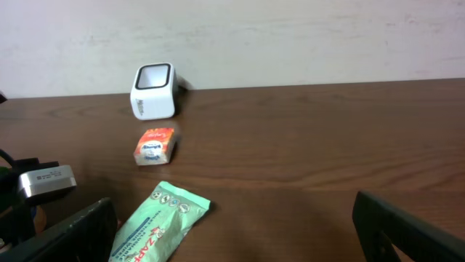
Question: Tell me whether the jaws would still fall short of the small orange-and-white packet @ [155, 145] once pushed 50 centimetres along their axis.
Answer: nope

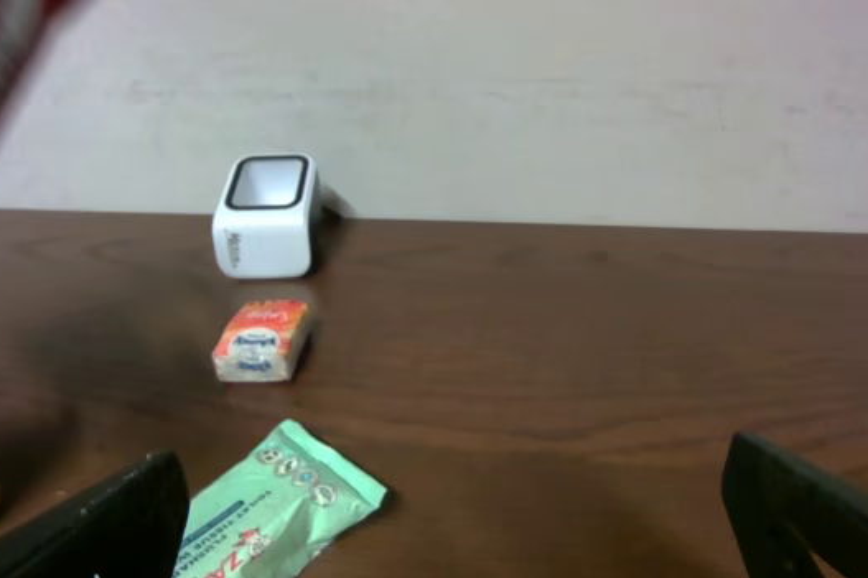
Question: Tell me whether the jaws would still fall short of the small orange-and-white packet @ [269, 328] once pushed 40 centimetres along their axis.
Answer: nope

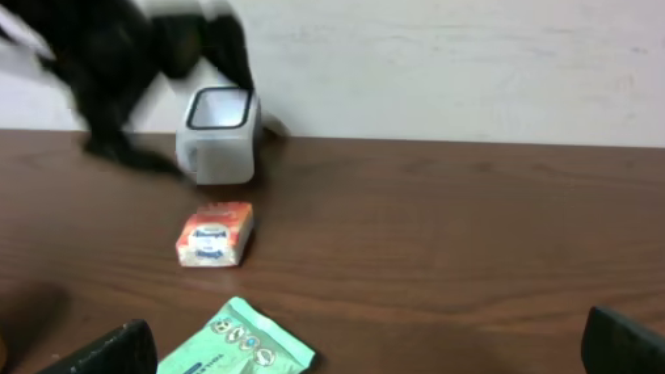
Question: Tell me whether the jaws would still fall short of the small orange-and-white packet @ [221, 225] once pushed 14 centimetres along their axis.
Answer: yep

